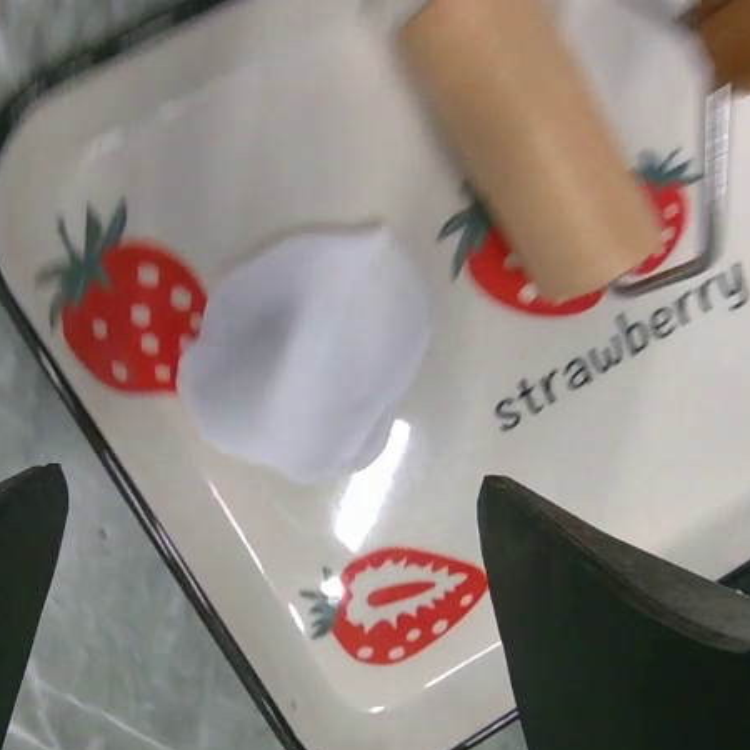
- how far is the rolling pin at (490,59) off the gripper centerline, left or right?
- Should be 2.3 in right.
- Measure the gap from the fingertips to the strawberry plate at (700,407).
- Approximately 7.9 in.
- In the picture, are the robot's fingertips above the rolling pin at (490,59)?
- No.
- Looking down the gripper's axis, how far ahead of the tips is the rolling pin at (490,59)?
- 4.7 in more.
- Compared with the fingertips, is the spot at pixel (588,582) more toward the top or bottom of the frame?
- The spot at pixel (588,582) is closer to the bottom edge than the fingertips.
